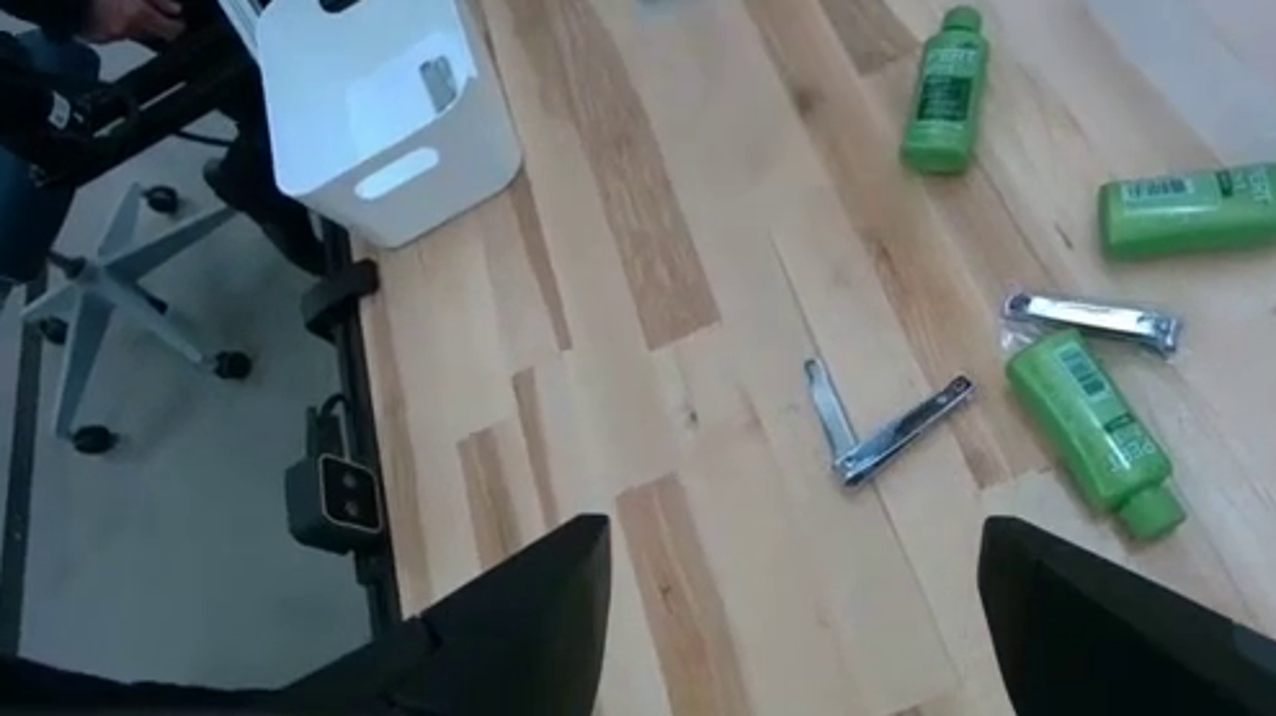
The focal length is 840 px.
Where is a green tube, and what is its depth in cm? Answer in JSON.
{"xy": [1120, 467], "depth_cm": 35.8}
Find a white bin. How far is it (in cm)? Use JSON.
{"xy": [369, 101], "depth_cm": 62.7}
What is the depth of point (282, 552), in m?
1.56
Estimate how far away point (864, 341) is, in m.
0.45
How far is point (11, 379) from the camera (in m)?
2.01
